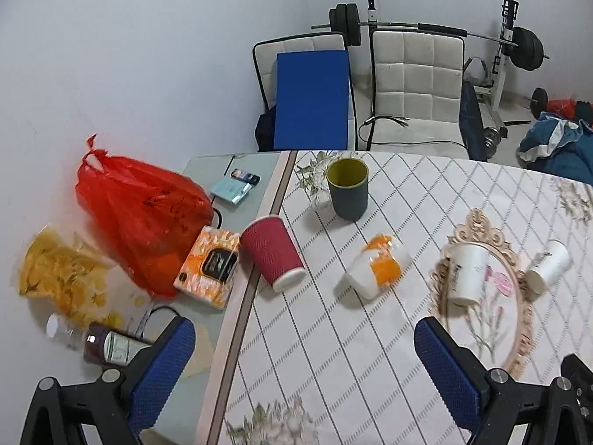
Moving the red plastic bag located at (x=151, y=213) horizontally to reach the green cup located at (x=348, y=176): right or left?
Right.
In the photo, compared with the bottle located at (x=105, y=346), is the orange-and-white cup located at (x=380, y=265) down or up?
Up.
If the orange-and-white cup located at (x=380, y=265) stays put, which way does the bottle go to reach it, right or left?
Right.
Answer farther or closer: relative to the camera, which way must the bottle move to reach the green cup located at (x=348, y=176)?
Farther.
If the bottle stays put, does the red plastic bag located at (x=151, y=213) need a nudge closer to the camera or farther from the camera to meet it?
Closer.
The gripper's maximum opening is 40 millimeters. Is the green cup located at (x=348, y=176) too wide to go between the fingers?
Yes.
